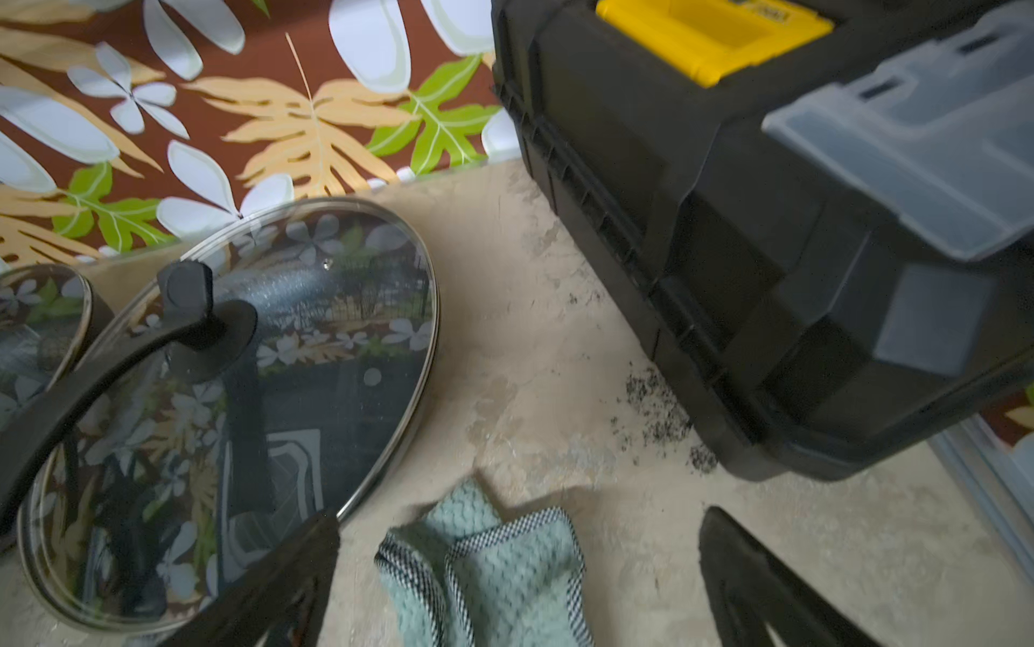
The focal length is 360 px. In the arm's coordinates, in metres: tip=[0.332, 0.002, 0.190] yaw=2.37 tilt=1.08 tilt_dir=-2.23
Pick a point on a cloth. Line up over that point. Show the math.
Cloth: pixel (482, 580)
Spot straight below the gripper: (569, 567)
Offset right in the picture ≈ -0.057 m
Offset up in the picture ≈ -0.006 m
Picture right, in the arm's axes = (cos(yaw), sin(yaw)) = (cos(2.37), sin(2.37)) = (-0.717, 0.697)
Picture up, in the arm's axes = (-sin(yaw), cos(yaw)) = (-0.697, -0.717)
Move = offset right × picture right + offset up × picture up = -0.057 × (-0.717, 0.697) + (-0.006) × (-0.697, -0.717) = (0.045, -0.035) m
New position = tip + move = (0.332, 0.002) + (0.045, -0.035) = (0.377, -0.033) m
Distance to move = √(0.045² + (-0.035)²) = 0.057 m
Lined up already (within 0.02 m)? 0.057 ≥ 0.02, so no
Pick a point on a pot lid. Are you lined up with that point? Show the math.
Pot lid: pixel (206, 456)
Spot straight below the gripper: (569, 567)
Offset right in the picture ≈ -0.224 m
Offset up in the picture ≈ 0.054 m
Picture right, in the arm's axes = (cos(yaw), sin(yaw)) = (cos(2.37), sin(2.37)) = (-0.717, 0.697)
Picture up, in the arm's axes = (-sin(yaw), cos(yaw)) = (-0.697, -0.717)
Move = offset right × picture right + offset up × picture up = -0.224 × (-0.717, 0.697) + 0.054 × (-0.697, -0.717) = (0.123, -0.195) m
New position = tip + move = (0.332, 0.002) + (0.123, -0.195) = (0.455, -0.193) m
Distance to move = √(0.123² + (-0.195)²) = 0.231 m
Lined up (within 0.02 m)? 0.231 ≥ 0.02, so no
